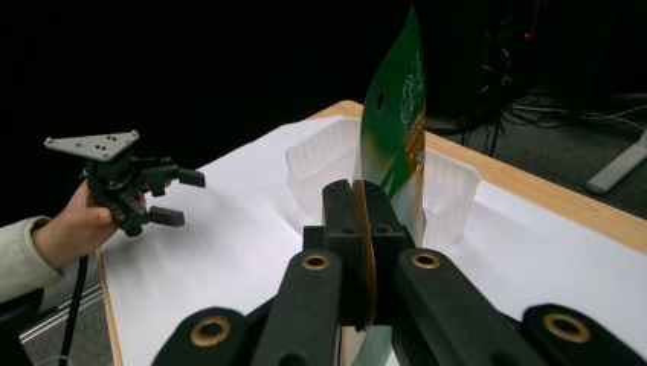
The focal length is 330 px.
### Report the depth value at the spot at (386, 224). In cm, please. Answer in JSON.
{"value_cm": 8.1}

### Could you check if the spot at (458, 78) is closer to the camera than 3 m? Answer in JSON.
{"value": true}

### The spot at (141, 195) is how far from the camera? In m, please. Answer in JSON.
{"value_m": 0.441}

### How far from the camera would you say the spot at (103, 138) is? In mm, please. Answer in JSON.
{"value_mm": 409}

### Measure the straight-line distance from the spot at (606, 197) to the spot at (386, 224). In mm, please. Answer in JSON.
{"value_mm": 1607}

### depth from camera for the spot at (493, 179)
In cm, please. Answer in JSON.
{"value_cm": 50.9}

